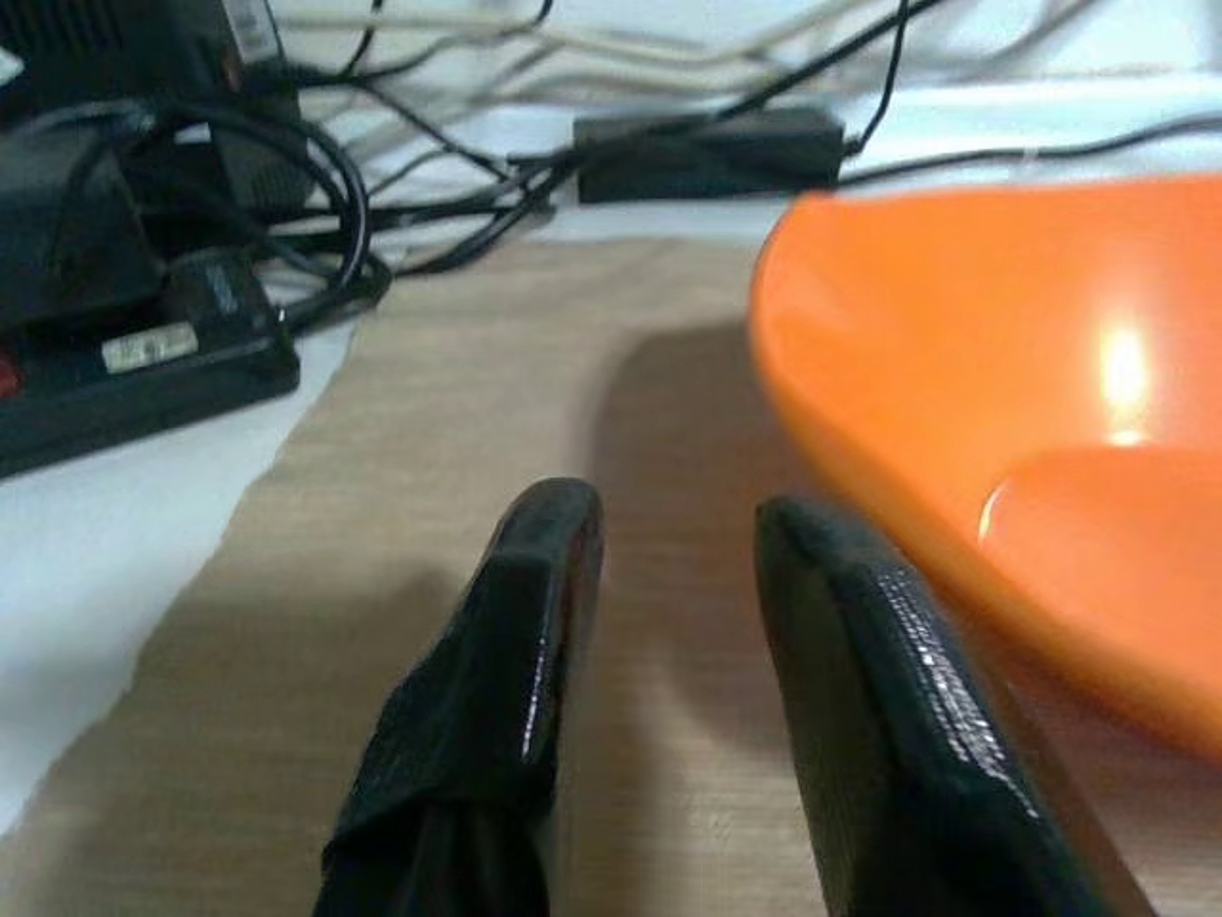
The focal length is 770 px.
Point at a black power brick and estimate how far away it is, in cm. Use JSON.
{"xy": [778, 151], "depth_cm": 38.0}
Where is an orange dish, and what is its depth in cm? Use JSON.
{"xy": [1058, 367], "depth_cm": 20.5}
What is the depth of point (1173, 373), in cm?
20.4
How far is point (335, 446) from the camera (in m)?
0.21
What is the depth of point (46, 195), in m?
0.18
